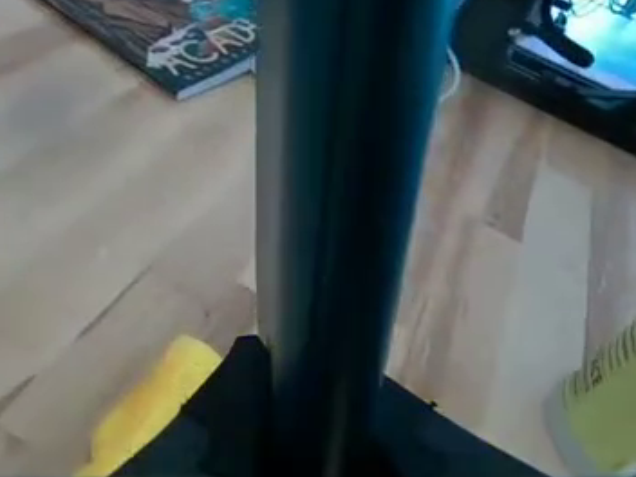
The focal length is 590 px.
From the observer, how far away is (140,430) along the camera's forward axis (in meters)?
0.18

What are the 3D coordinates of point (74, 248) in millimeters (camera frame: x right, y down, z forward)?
(-115, 4, 263)

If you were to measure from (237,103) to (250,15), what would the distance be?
0.374 feet

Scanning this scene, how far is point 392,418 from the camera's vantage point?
7.3 cm

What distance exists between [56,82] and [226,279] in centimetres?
18.0

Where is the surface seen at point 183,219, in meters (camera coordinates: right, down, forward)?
(-0.072, -0.010, 0.304)

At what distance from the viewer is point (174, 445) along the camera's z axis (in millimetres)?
63

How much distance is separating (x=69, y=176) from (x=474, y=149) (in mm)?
309

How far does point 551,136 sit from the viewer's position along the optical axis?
540 millimetres

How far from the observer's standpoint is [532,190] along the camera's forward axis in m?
0.46

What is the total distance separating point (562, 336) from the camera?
1.133 ft

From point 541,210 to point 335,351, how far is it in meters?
0.41

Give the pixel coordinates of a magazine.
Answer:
(141,18)

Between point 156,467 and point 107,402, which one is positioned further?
point 107,402

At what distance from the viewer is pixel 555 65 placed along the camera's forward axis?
1.908 feet

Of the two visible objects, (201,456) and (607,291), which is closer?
(201,456)

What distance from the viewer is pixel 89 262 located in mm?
260
